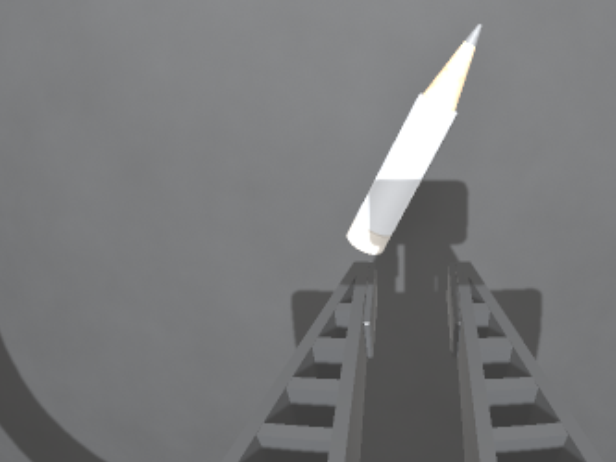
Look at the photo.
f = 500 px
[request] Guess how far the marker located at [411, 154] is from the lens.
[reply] 20.1 cm
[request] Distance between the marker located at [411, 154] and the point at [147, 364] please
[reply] 20.7 cm
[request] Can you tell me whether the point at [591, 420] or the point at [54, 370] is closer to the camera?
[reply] the point at [591, 420]
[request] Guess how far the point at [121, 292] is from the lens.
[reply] 27.7 cm
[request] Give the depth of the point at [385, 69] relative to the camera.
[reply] 20.7 cm
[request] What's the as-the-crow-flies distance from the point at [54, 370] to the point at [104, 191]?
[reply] 15.1 cm
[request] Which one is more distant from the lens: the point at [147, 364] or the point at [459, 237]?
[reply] the point at [147, 364]
